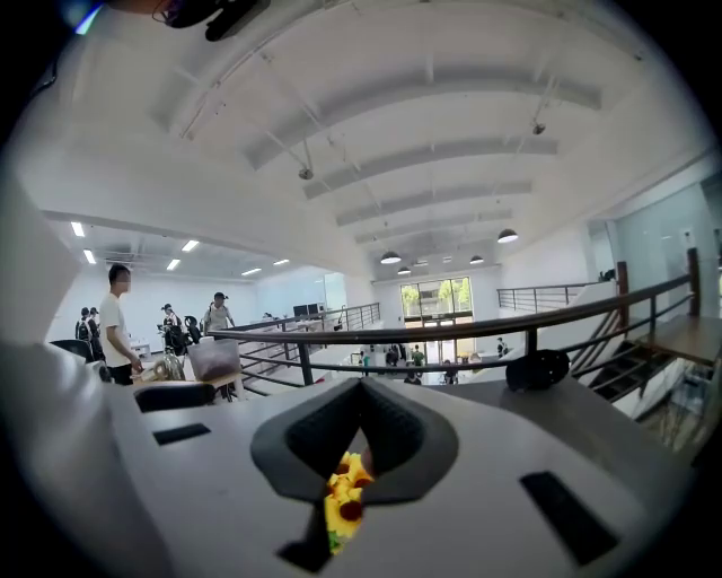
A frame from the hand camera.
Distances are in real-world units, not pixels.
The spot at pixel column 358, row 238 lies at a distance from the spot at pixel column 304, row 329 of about 375 cm.
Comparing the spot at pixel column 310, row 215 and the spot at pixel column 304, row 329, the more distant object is the spot at pixel column 304, row 329.
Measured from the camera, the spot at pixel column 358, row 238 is 621 cm away.
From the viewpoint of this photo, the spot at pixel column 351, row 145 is 241 cm away.
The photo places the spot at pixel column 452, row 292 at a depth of 659 cm.
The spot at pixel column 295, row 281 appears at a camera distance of 605 cm.
